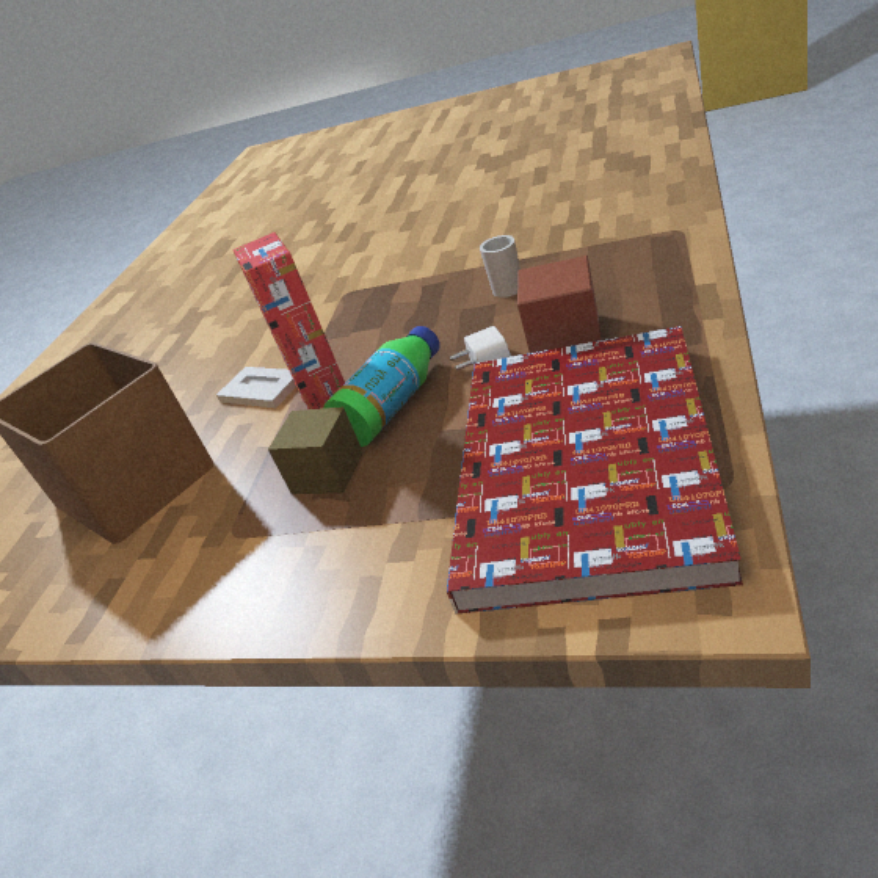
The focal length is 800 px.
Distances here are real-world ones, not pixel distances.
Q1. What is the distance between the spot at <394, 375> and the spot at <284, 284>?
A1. 11.4 cm

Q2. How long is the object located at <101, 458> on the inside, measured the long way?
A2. 11.7 cm

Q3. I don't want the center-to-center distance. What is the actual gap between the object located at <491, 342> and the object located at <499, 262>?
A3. 9.0 cm

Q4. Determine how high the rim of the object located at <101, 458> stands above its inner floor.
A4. 10.4 cm

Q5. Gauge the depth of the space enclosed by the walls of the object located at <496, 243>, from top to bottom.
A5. 4.5 cm

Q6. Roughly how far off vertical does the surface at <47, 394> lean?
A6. 0°

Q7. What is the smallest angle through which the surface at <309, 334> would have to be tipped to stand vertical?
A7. 0°

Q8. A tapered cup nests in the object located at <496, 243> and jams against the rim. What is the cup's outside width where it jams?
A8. 2.8 cm

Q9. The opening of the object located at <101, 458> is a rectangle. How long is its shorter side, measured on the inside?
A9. 10.3 cm

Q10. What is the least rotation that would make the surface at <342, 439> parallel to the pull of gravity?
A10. 0°

